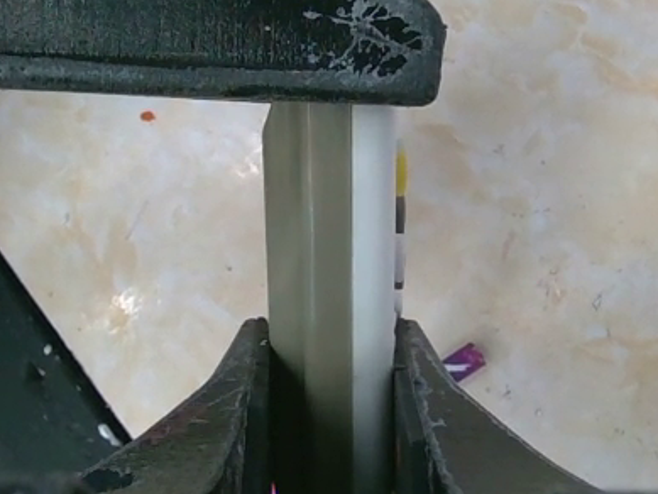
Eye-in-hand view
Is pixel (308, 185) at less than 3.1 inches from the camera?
no
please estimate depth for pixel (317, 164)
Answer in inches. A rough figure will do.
4
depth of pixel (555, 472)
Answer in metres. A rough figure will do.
0.08
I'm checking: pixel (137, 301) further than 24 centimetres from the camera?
yes
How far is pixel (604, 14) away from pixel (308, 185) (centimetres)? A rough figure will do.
22
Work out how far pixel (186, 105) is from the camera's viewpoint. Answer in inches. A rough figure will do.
13
